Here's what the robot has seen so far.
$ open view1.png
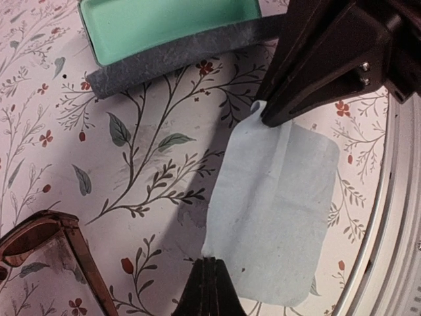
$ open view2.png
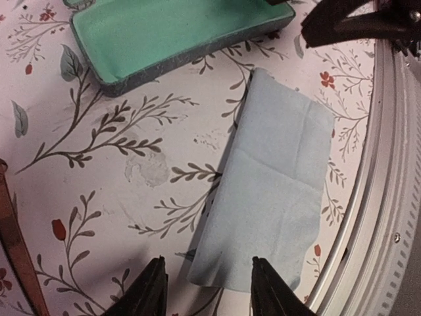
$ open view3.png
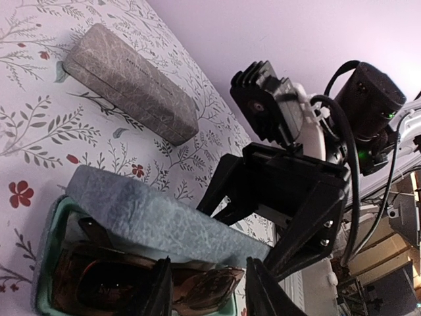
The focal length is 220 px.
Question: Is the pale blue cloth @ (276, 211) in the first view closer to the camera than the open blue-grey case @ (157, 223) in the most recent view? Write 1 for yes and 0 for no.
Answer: 0

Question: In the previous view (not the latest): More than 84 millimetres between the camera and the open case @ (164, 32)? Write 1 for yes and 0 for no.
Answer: 1

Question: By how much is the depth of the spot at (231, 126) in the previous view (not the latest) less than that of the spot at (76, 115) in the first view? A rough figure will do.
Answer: 28 millimetres

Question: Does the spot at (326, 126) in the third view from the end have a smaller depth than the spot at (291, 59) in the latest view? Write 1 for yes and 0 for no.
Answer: 1

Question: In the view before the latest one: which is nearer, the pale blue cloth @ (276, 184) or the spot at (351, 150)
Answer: the pale blue cloth @ (276, 184)

